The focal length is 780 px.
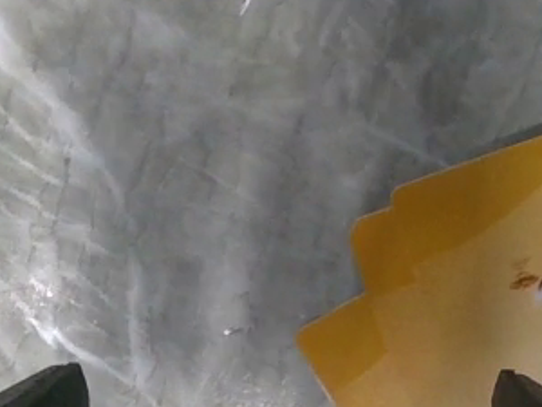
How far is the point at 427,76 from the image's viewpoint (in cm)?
15.6

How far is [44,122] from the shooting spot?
0.170 m

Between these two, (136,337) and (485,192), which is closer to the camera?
(485,192)

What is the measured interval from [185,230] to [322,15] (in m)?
0.052

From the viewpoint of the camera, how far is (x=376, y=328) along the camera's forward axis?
16.5 cm

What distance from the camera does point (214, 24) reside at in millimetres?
161

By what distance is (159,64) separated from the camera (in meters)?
0.164

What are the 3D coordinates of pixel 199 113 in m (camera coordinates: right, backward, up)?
(-0.014, -0.165, 0.018)

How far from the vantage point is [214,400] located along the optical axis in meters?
0.175

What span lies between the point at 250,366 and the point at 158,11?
3.02 inches

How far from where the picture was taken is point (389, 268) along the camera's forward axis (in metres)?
0.161

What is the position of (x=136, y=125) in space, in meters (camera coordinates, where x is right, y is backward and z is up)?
(-0.028, -0.167, 0.016)

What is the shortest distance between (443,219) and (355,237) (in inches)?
0.73

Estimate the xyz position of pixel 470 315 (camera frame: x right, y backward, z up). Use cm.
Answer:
(4.2, -16.0, -2.3)

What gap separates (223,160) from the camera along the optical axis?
0.166 meters

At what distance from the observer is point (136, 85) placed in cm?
16.6

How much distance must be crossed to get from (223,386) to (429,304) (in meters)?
0.050

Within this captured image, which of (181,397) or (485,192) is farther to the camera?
(181,397)

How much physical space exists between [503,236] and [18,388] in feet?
0.314
